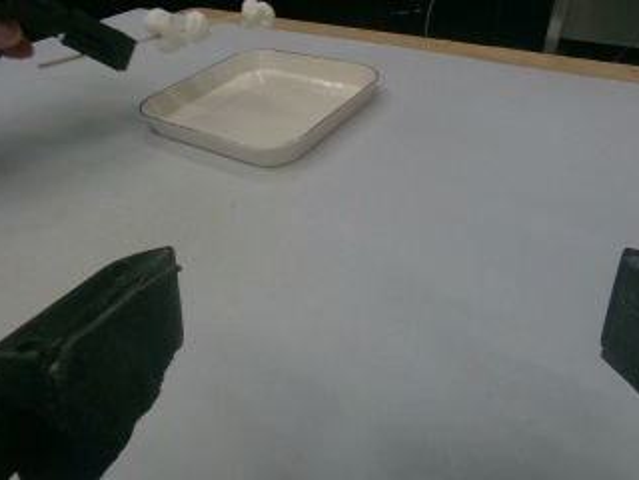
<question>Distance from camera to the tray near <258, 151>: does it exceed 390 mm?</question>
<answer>nope</answer>
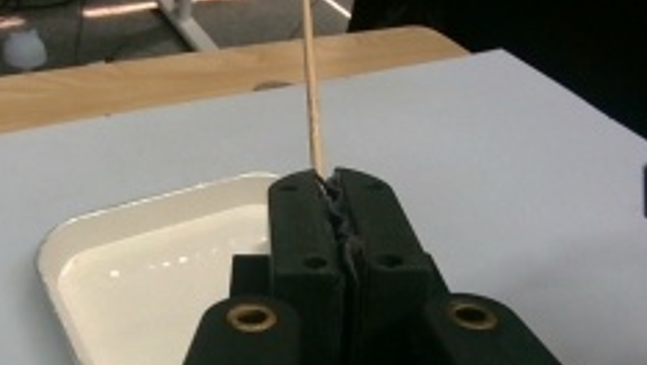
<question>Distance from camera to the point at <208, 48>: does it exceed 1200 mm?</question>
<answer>yep</answer>
